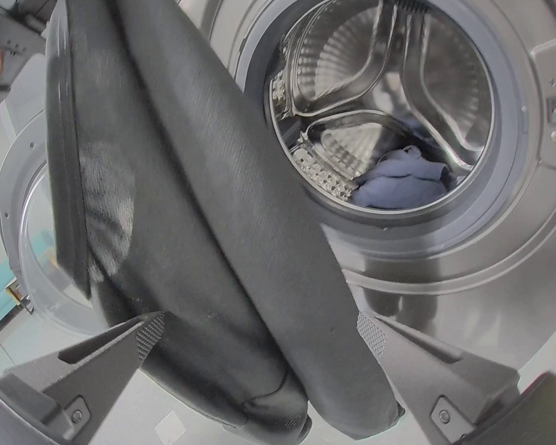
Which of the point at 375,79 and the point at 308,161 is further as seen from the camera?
the point at 308,161

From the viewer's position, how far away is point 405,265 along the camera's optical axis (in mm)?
250

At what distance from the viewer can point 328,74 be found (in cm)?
41.2

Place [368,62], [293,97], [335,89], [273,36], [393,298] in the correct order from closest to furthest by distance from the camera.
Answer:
1. [273,36]
2. [393,298]
3. [368,62]
4. [335,89]
5. [293,97]

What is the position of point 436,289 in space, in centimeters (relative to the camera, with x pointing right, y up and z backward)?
(20.8, -8.9, -23.5)

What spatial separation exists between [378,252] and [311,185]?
15.5 centimetres

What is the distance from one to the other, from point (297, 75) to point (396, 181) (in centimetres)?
34.6

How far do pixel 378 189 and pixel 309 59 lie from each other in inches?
13.30

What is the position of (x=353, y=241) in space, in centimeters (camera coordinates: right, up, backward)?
(10.5, -2.7, -28.8)

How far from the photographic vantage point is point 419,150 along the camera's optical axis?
377 mm

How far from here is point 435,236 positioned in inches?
8.09

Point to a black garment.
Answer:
[192,183]

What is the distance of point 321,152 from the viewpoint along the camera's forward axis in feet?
1.837

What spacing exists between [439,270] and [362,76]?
1.278 ft

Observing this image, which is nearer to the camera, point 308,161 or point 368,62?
point 368,62

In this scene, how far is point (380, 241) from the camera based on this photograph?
264 millimetres

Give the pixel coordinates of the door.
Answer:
(30,223)

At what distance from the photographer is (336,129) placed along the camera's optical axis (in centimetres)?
49.8

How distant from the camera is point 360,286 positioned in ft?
1.058
